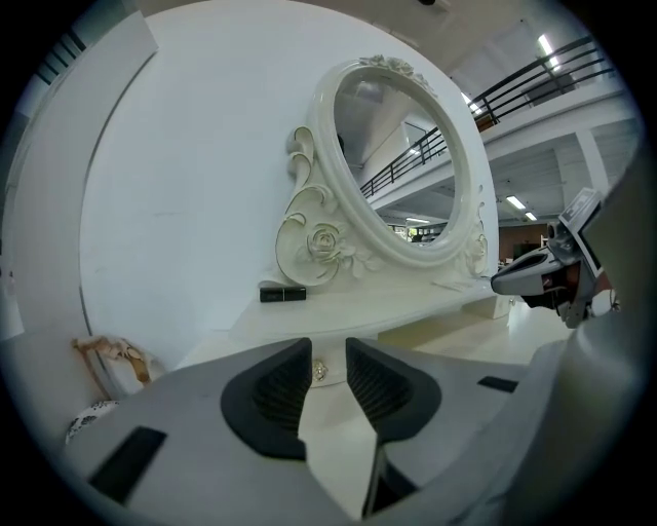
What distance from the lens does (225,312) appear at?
0.258 meters

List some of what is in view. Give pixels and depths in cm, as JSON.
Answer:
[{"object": "metal knob", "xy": [320, 370], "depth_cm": 16.3}]

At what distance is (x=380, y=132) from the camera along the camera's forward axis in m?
2.316

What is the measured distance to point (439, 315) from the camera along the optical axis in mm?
343

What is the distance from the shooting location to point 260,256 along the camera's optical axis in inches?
10.22

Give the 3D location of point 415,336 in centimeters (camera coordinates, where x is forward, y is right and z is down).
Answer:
(26.8, 17.7, 15.2)

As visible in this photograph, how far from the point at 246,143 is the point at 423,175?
13.910 feet

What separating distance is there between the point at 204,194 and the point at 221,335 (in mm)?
271

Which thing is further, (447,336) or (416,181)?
(416,181)

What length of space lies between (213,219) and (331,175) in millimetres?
230

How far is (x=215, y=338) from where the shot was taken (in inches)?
9.32

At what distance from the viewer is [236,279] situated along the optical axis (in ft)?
0.844

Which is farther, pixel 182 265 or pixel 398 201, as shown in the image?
pixel 398 201

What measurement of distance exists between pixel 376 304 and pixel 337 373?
0.388ft

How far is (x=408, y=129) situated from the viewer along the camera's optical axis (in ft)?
8.079

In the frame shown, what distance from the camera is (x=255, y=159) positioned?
0.809 feet

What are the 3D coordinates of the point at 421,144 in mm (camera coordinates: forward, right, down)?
(2770, 2208, -2721)

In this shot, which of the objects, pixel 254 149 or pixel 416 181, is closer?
pixel 254 149
